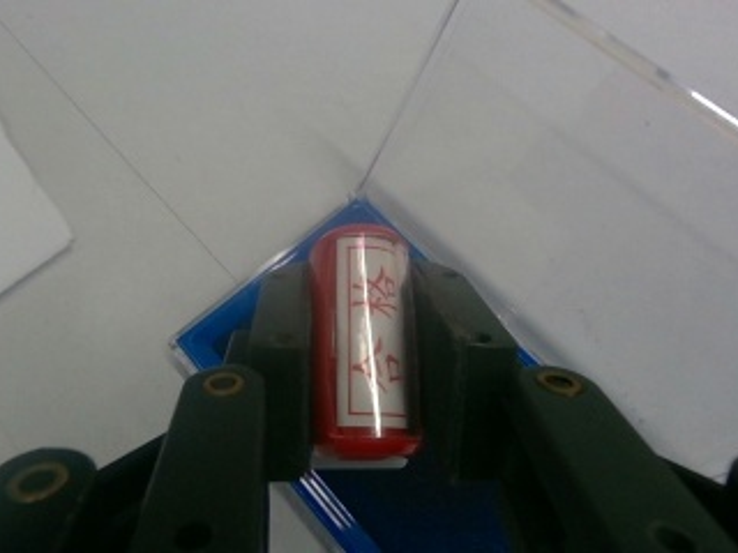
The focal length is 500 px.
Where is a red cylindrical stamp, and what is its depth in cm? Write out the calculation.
Location: (365, 367)
Edges: (361, 226), (367, 456)
Apparent size = √((367 - 361)² + (456 - 226)²) = 230 px
True size ≈ 4.1 cm
Depth = focal length × true size / apparent size = 500 × 4.1 / 230 = 8.9 cm
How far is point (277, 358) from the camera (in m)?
0.07
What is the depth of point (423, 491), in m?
0.15
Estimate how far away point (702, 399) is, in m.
0.17
